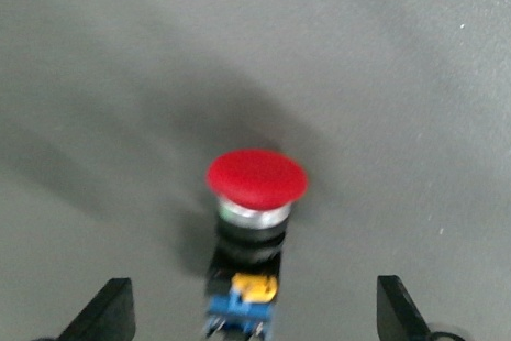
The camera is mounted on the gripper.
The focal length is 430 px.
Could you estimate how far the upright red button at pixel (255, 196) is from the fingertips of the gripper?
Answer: 44 mm
